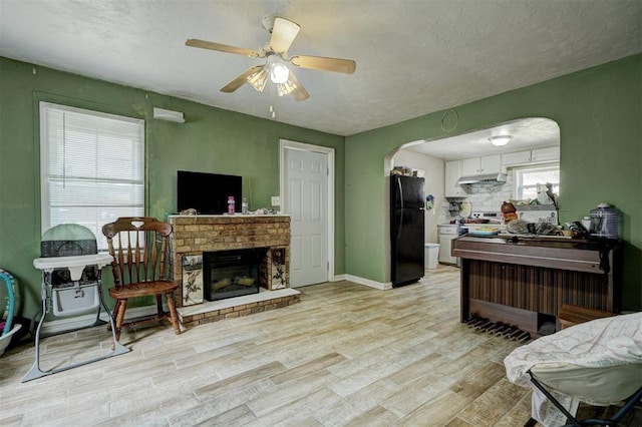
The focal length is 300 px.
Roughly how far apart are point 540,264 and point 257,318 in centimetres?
279

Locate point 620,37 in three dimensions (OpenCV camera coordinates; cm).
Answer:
(226, -133, 224)

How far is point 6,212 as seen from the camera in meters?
2.66

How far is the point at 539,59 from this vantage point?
8.39 feet

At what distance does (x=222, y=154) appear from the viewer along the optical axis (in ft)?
12.8

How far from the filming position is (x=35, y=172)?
109 inches

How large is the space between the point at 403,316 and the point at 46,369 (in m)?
3.23

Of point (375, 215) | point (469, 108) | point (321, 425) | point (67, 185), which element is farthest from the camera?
point (375, 215)

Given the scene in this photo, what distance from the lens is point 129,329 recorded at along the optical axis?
9.81ft

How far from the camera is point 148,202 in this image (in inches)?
132

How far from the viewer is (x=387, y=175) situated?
468cm

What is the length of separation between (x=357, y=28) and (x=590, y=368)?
7.68 ft

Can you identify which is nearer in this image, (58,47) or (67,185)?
(58,47)

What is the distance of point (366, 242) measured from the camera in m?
4.92

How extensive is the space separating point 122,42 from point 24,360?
265 centimetres

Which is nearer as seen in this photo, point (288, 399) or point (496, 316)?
point (288, 399)

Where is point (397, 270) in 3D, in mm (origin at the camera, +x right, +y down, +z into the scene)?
(1212, 895, 4672)

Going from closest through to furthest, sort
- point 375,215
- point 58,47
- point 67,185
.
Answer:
point 58,47 → point 67,185 → point 375,215

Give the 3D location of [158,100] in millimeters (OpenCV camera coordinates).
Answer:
(-1875, -1306, 3422)

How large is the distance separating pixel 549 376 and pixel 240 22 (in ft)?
8.86

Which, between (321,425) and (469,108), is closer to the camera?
(321,425)

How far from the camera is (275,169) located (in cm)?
439

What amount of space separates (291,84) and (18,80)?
2546 mm
